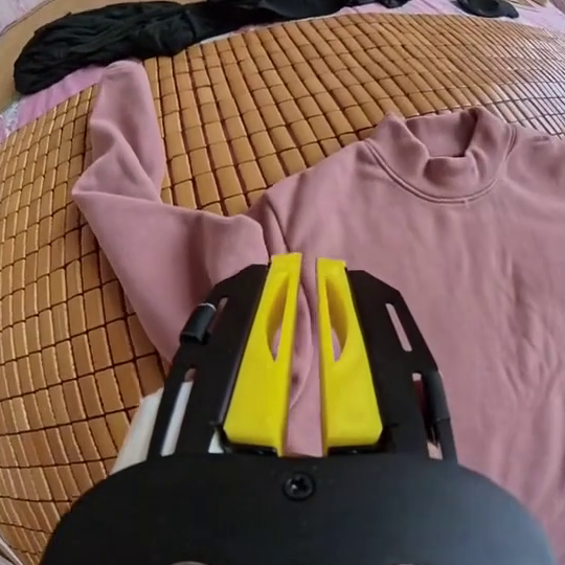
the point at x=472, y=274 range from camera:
25.8 cm
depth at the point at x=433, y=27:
40.4 cm
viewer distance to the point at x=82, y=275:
29.7 cm
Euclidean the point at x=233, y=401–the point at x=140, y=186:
28.9 cm
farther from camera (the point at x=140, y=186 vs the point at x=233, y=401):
the point at x=140, y=186
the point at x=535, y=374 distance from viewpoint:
22.8 cm
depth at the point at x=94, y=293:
29.0 cm
